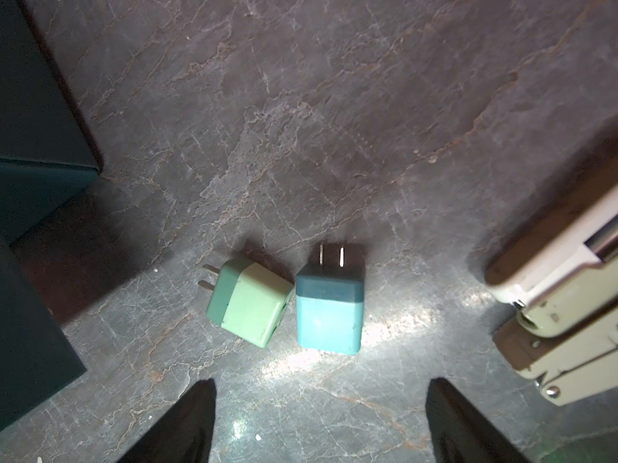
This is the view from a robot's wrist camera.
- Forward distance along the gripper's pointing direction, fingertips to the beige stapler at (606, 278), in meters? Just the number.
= 0.046
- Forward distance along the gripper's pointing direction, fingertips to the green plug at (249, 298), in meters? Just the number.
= 0.077
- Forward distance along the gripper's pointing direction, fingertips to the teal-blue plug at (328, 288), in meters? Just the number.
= 0.069
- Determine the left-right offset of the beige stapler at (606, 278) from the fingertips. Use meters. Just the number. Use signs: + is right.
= 0.134
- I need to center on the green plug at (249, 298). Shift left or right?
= left
